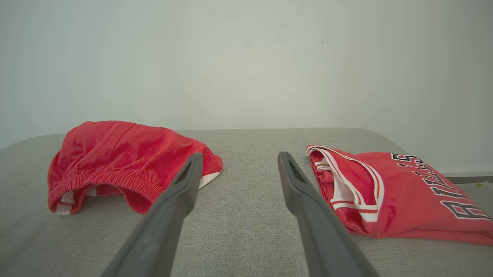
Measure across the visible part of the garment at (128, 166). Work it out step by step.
Physical size ≈ 23.7 cm
Edge pixels: (49, 167), (221, 166)
Size in pixels = √((221 − 49)² + (167 − 166)²) = 172 px
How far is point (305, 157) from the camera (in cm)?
34.6
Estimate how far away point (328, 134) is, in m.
0.446
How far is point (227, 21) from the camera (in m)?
0.531
